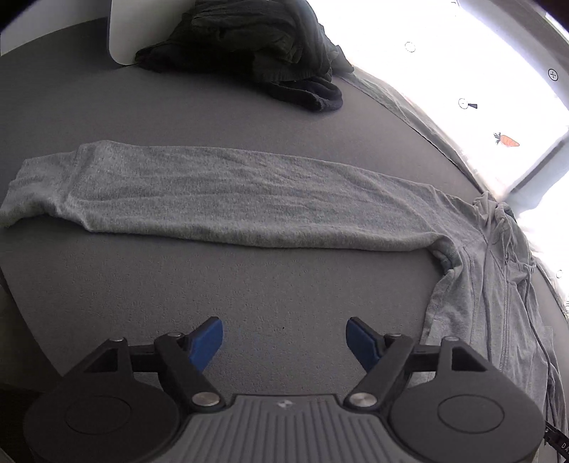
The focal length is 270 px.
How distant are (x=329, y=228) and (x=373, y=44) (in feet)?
2.002

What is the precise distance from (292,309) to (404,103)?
2.107 feet

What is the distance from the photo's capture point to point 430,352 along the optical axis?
0.086 meters

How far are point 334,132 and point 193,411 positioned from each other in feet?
1.371

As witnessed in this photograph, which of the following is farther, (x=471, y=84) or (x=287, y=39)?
(x=471, y=84)

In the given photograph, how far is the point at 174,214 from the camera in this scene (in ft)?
0.708

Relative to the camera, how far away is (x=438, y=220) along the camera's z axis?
35.2 centimetres

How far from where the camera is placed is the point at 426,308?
0.259 metres

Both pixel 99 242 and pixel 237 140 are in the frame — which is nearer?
pixel 99 242

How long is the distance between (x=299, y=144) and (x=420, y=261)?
0.217 metres

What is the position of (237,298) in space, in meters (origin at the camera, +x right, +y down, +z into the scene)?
(-0.035, 0.030, 0.198)

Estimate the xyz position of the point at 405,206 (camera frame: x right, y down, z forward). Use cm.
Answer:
(17.1, -7.2, 33.8)

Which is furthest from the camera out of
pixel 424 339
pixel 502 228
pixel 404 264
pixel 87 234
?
pixel 502 228

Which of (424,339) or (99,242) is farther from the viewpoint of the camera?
(424,339)

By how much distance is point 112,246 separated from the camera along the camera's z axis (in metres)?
0.183

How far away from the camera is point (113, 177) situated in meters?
0.214

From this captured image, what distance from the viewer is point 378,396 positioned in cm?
6.0

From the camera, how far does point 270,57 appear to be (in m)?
0.332

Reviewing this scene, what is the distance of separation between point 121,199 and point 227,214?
0.338ft

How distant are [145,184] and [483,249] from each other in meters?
0.494

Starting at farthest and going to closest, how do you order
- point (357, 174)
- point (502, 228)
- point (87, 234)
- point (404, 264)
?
point (502, 228), point (357, 174), point (404, 264), point (87, 234)

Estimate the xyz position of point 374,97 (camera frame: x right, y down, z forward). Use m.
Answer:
(0.233, -0.412, 0.561)

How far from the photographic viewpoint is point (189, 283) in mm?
192
